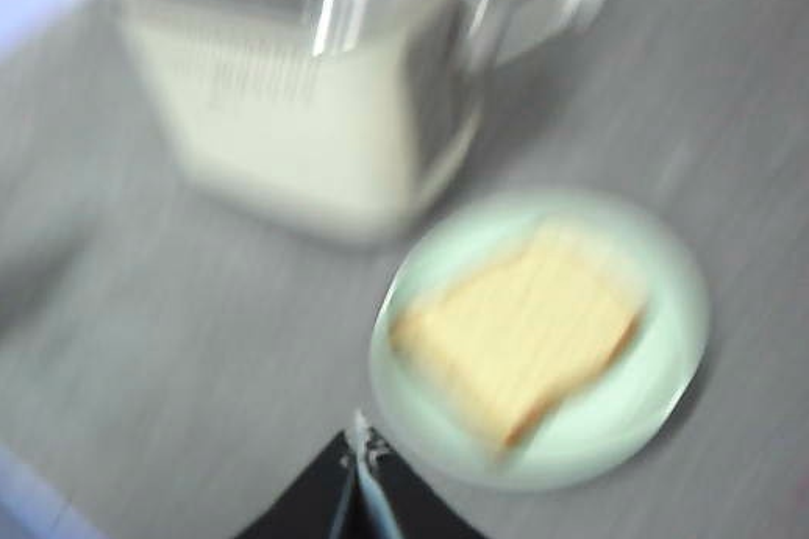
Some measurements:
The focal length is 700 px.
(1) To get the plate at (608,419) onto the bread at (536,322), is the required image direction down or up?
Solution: up
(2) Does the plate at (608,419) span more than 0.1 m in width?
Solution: Yep
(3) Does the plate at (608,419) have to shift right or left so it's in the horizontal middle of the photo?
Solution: left
